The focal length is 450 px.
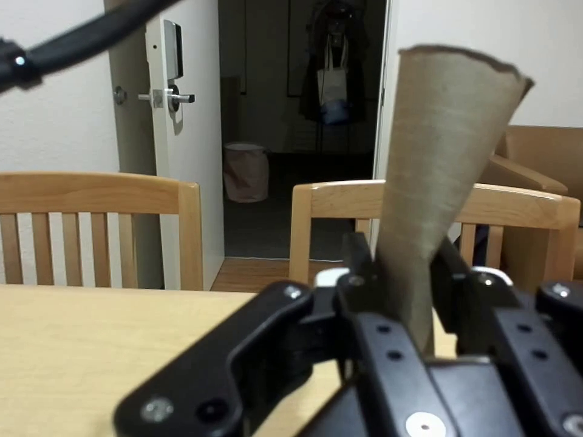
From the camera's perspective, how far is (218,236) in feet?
8.475

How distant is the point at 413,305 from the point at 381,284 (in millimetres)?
20

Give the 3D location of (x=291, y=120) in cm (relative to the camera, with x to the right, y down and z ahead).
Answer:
(0.1, -117.9, 535.9)

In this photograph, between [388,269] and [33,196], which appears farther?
[33,196]

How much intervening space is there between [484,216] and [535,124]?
2.167 m

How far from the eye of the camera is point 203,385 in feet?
0.289

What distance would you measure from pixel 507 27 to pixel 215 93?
1.629 metres

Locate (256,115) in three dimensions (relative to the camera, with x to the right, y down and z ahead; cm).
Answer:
(-41.7, -125.3, 542.2)

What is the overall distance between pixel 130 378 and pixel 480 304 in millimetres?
400

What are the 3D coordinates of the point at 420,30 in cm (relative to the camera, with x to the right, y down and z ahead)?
(71.0, -103.7, 241.1)

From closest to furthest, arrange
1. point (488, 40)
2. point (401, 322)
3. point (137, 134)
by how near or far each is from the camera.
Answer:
1. point (401, 322)
2. point (137, 134)
3. point (488, 40)

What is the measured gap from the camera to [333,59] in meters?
3.897

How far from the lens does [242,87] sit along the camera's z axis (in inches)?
210.51

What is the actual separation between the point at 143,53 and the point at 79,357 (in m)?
1.313

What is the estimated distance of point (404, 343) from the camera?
0.302 ft

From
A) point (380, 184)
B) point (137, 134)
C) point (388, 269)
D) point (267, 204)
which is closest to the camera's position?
point (388, 269)

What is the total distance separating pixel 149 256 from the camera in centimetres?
170.6

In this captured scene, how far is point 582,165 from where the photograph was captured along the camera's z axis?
240.6 centimetres

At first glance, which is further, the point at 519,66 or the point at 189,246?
the point at 519,66

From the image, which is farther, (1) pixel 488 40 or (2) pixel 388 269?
(1) pixel 488 40

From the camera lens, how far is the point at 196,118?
1897 mm

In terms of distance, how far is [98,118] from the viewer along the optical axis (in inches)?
55.63

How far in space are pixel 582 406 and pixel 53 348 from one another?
0.520m
